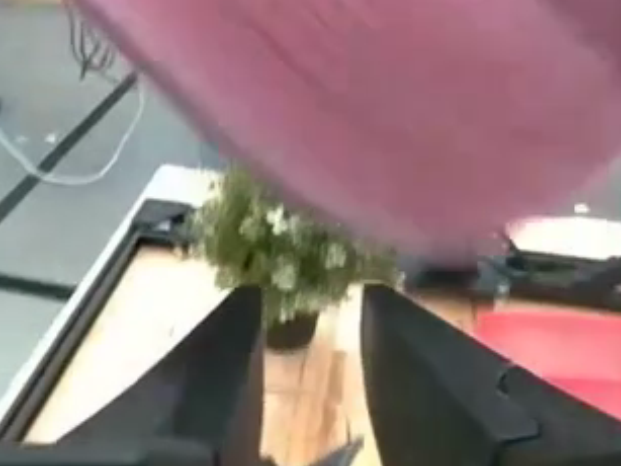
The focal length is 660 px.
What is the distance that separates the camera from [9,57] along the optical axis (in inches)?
143.42

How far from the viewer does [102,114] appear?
313.5cm

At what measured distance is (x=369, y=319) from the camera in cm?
9.9

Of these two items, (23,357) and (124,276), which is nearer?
(124,276)

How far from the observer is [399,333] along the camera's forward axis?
0.09 metres

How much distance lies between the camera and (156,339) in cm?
67.1

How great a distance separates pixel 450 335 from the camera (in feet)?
0.29

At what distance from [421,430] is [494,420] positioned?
0.64 inches

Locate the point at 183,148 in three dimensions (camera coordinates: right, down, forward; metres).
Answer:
(-0.574, -0.376, 2.878)

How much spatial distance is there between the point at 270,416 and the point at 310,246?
0.17 meters

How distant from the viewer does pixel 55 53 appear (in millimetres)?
3686

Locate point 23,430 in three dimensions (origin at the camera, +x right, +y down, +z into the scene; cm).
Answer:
(-25.2, 17.3, 55.9)

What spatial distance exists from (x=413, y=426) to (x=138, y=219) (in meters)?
0.77

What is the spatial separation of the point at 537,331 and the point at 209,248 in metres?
0.33

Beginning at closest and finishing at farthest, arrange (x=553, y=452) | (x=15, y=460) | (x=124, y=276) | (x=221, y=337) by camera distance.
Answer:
(x=15, y=460) → (x=553, y=452) → (x=221, y=337) → (x=124, y=276)

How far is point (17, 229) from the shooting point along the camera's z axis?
2.33 meters

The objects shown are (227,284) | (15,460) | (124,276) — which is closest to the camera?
(15,460)

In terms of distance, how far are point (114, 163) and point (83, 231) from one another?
0.53 meters

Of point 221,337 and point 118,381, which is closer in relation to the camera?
point 221,337

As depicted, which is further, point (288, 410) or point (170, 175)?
point (170, 175)

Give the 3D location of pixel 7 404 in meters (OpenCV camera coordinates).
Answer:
(-0.274, 0.154, 0.573)

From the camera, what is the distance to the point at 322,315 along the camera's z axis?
0.72m

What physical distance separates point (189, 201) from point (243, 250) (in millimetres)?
319
